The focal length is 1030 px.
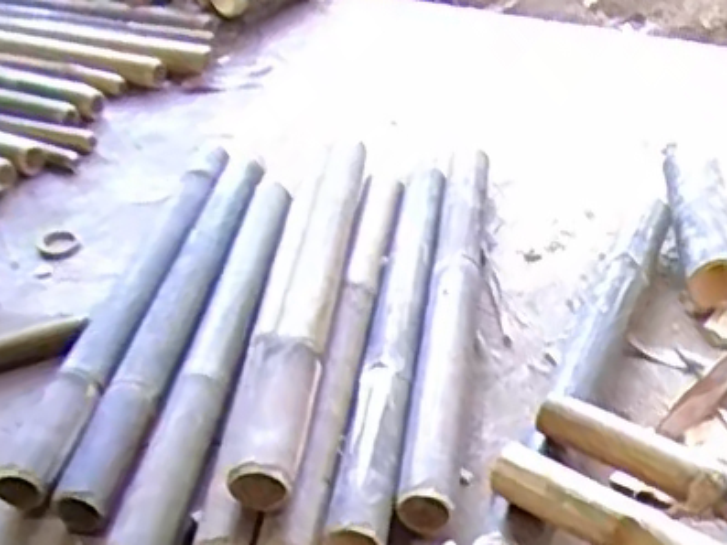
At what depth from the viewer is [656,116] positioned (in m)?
1.559

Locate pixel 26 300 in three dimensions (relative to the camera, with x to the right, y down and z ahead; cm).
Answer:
(-41.8, 3.5, 126.2)

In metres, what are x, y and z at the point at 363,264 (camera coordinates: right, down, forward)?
(0.000, -0.009, 1.188)

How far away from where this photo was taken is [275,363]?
3.232 feet

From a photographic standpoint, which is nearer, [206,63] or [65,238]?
[65,238]

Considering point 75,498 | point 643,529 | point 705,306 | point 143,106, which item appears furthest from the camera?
point 143,106

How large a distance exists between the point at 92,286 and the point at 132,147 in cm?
25.3

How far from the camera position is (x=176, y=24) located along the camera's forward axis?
5.767 feet

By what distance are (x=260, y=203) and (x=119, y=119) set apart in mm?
335

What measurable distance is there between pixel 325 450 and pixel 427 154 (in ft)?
1.737

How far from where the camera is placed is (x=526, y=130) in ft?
5.001

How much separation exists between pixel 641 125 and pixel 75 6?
0.866 metres

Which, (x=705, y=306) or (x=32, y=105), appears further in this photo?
(x=32, y=105)

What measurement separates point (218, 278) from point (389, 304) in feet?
0.620

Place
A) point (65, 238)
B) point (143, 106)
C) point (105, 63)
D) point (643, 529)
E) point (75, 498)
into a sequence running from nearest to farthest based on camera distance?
point (643, 529) → point (75, 498) → point (65, 238) → point (143, 106) → point (105, 63)

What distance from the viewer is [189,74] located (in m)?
1.647

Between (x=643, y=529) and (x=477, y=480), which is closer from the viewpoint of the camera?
(x=643, y=529)

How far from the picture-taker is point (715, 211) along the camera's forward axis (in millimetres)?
1205

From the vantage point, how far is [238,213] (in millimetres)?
1267

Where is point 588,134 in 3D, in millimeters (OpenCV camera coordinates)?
(324, -199, 1499)

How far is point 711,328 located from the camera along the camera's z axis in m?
1.119

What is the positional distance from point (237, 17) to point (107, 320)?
75.6 centimetres

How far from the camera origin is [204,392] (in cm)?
102.3
